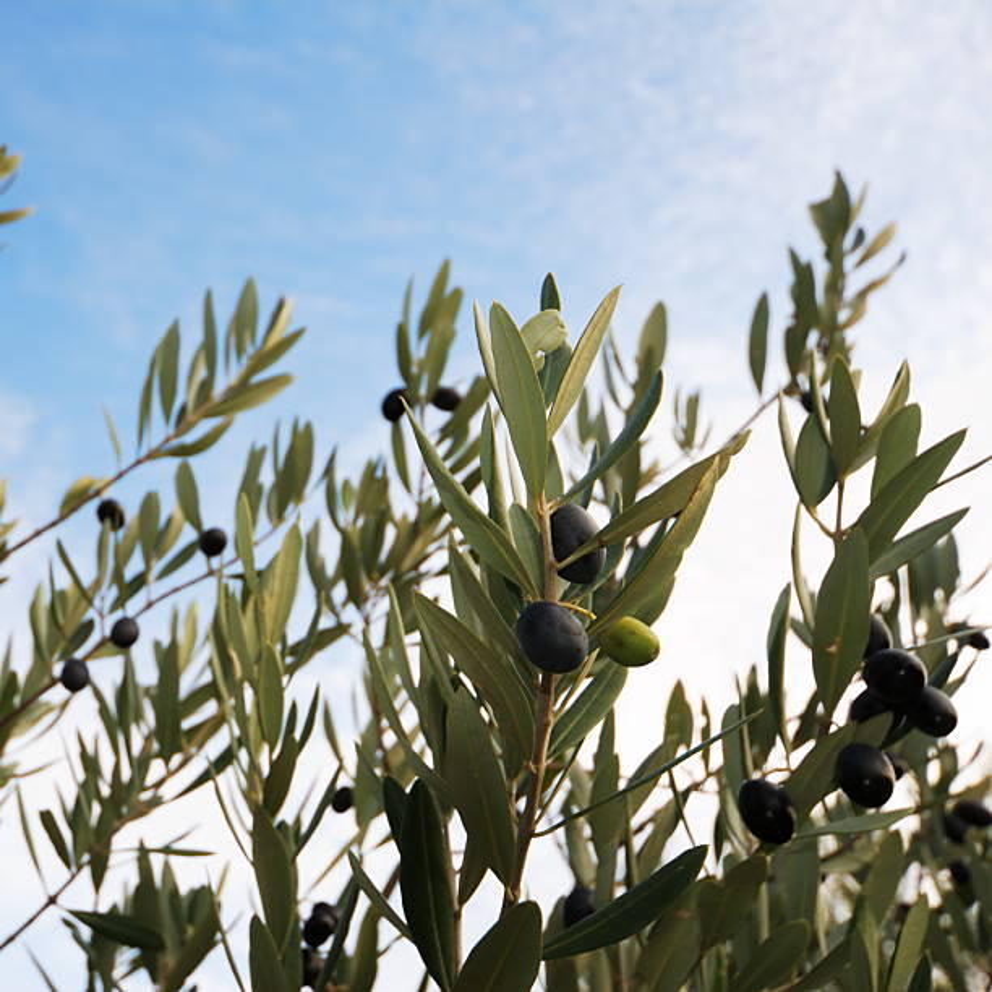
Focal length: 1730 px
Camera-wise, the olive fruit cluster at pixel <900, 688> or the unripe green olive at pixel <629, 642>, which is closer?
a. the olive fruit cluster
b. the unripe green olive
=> b. the unripe green olive
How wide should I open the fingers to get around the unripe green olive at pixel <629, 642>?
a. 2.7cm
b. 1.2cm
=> b. 1.2cm
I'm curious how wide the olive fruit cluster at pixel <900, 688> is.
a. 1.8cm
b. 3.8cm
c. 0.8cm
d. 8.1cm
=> b. 3.8cm
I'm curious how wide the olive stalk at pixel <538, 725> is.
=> 0.4cm.
